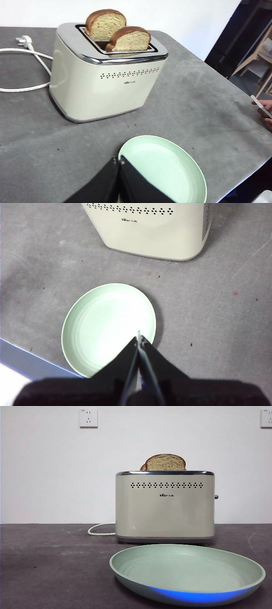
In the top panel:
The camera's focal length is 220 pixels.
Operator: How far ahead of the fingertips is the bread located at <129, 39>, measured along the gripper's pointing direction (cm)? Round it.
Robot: 36
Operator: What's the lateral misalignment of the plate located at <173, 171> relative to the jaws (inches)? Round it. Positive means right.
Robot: 5
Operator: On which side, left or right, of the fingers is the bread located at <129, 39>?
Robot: right
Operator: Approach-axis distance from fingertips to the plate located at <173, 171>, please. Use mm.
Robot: 313
